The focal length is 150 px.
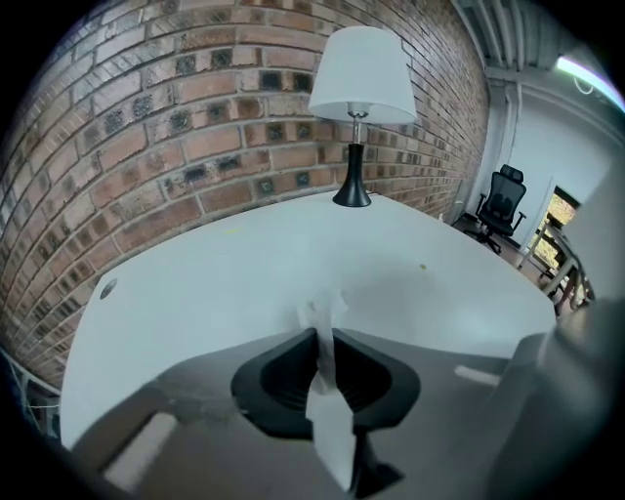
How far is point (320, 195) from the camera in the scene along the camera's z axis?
15.33 inches

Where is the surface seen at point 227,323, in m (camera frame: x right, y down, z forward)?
(-0.088, 0.067, 0.124)

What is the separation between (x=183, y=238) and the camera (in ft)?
0.83

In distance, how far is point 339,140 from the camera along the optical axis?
0.35 meters

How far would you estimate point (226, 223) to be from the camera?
29.1 centimetres

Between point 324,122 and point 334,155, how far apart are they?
94 mm

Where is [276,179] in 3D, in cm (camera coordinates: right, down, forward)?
(-9.7, -18.8, 33.0)

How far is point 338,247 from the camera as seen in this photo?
0.21 m

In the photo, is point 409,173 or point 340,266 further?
point 409,173

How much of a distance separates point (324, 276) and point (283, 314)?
0.06 meters

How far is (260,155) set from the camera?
0.919 ft

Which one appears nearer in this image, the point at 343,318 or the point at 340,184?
the point at 343,318

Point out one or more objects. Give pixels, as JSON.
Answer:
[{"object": "white-shaded lamp", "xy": [358, 78]}, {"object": "white tissue", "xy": [324, 312]}, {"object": "office chair", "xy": [503, 194]}]

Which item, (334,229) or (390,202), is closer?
(334,229)

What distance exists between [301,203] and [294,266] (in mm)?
217

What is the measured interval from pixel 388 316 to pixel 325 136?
422 mm

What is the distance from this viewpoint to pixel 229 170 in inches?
10.39

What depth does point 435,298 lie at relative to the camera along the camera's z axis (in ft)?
0.45
